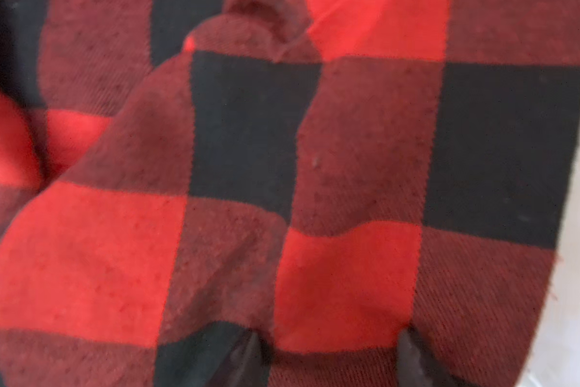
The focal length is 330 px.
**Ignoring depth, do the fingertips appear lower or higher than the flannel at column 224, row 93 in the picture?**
Lower

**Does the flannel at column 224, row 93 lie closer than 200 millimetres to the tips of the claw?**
Yes

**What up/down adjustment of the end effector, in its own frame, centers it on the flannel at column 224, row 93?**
63 millimetres up

